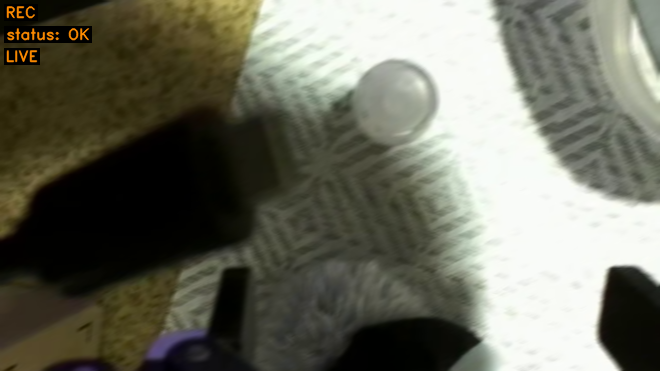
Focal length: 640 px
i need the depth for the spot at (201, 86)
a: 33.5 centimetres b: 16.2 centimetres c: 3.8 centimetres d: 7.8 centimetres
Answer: a
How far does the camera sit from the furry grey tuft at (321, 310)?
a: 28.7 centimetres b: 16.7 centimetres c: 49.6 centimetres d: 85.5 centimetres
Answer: a
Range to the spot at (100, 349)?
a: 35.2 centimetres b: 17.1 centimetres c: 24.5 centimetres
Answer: a
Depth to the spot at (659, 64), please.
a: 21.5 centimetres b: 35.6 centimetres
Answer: a
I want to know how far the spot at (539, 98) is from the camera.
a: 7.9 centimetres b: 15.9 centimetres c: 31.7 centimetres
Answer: c
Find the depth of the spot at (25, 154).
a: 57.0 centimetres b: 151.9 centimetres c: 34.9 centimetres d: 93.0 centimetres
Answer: c
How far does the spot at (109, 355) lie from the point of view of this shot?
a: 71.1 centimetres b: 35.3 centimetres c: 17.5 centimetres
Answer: b
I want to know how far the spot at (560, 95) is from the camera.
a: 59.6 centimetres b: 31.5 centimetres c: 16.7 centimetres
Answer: b
